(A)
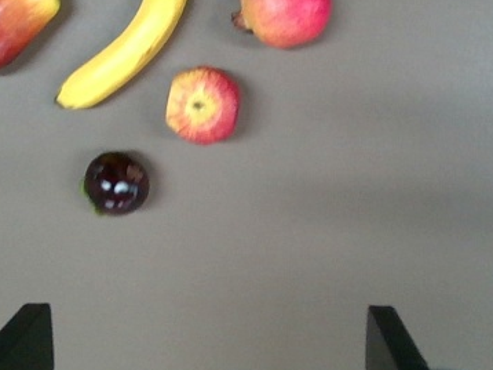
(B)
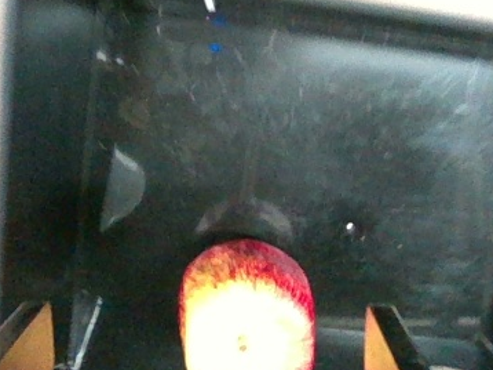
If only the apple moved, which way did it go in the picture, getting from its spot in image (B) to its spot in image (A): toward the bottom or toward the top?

toward the top

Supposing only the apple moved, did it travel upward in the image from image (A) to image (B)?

no

